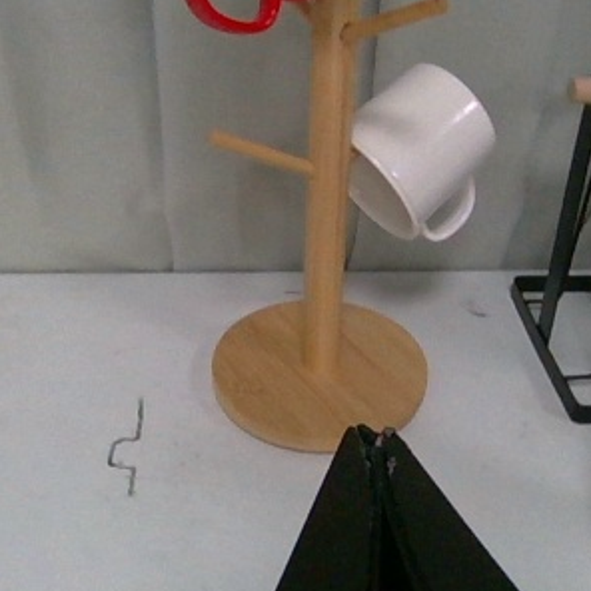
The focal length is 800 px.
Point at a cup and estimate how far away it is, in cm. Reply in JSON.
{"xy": [424, 134], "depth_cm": 39.0}
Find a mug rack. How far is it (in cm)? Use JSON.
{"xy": [316, 364], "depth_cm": 45.7}
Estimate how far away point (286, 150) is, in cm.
48.9
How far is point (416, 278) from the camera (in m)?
0.570
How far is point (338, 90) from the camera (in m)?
0.367
